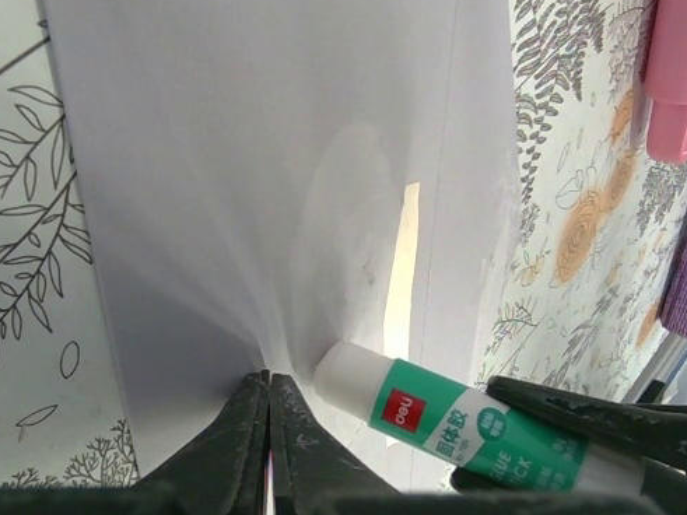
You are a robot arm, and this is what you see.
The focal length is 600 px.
- The glue stick - right of the hand or not? (yes/no)
- yes
